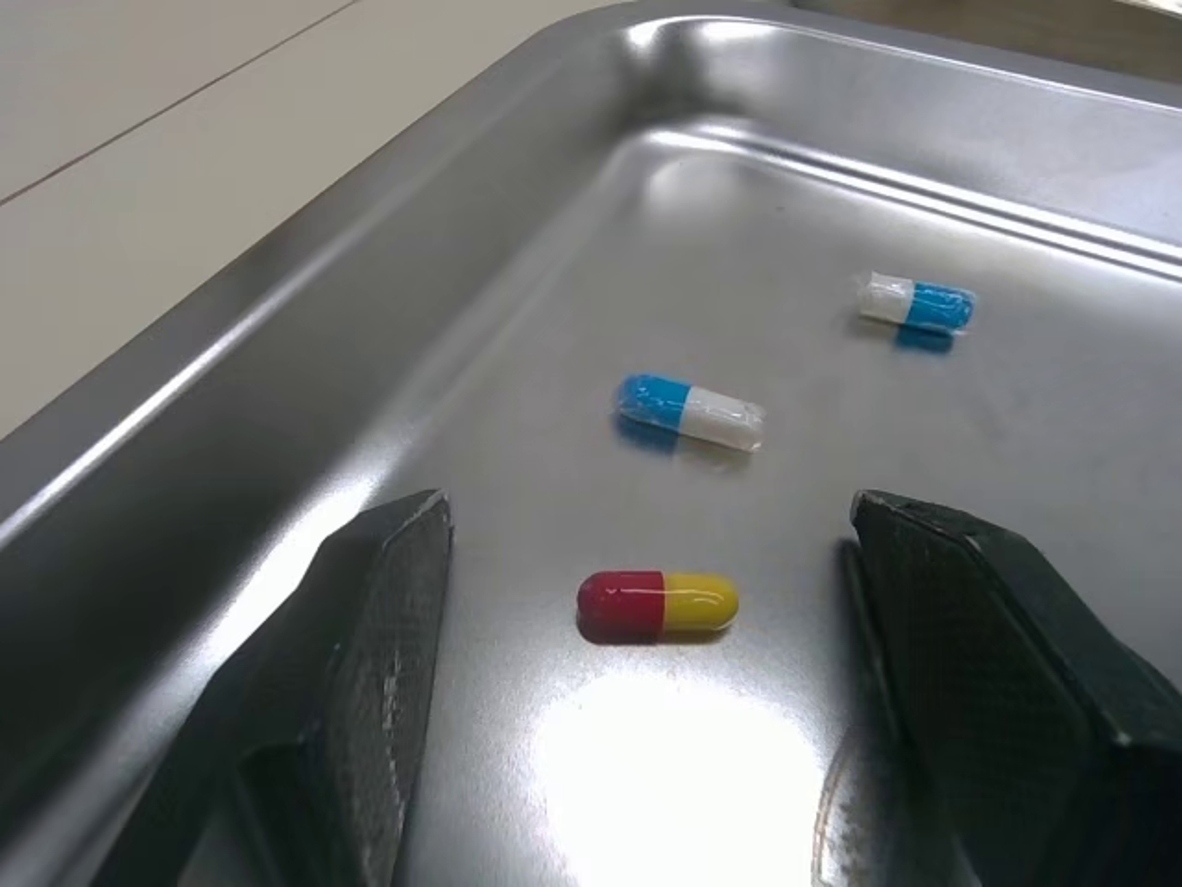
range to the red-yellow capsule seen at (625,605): 9.0 cm
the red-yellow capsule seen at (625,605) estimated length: 2.0 cm
